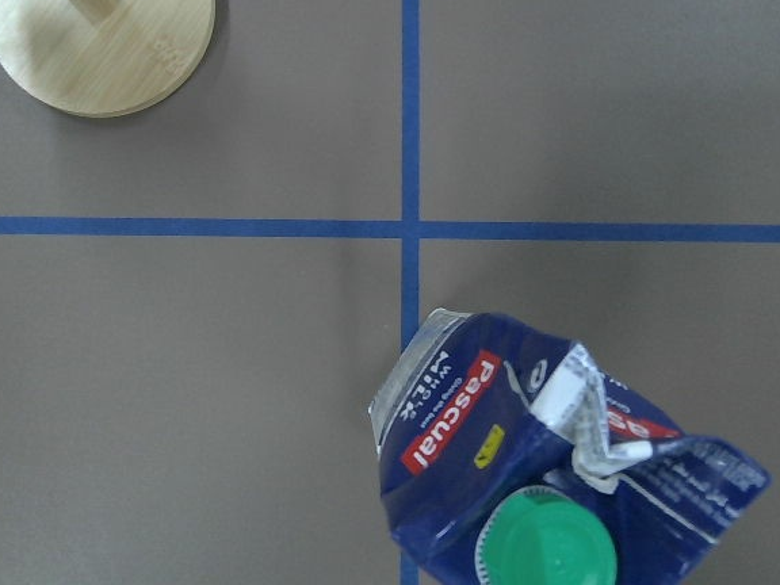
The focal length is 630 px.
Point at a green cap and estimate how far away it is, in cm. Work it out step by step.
Pixel: (549, 546)
Endpoints: (480, 534), (610, 534)
Size in pixels = 610 − 480 = 130 px
True size ≈ 3.1 cm
Depth = focal length × true size / size in pixels = 630 × 3.1 / 130 = 15.0 cm
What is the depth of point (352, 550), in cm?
34.0
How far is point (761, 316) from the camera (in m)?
0.345
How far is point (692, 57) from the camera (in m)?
0.353
